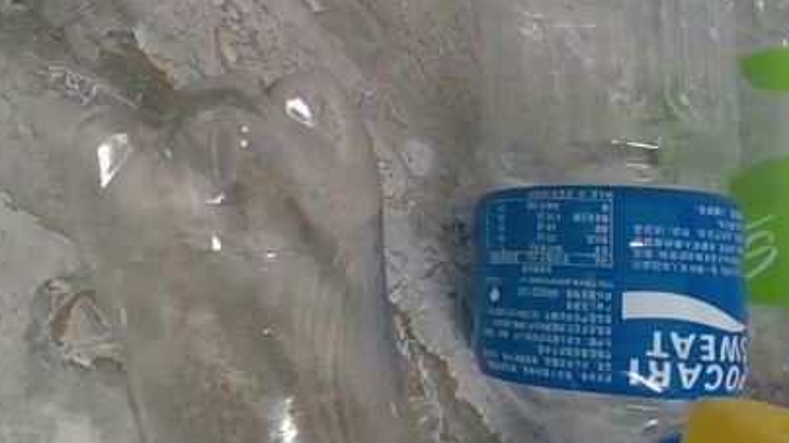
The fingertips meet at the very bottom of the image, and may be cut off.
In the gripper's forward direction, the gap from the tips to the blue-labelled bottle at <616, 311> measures 6.7 centimetres.
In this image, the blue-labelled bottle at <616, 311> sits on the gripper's right.
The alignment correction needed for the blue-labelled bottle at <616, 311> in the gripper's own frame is 6.8 centimetres right and 3.1 centimetres down.
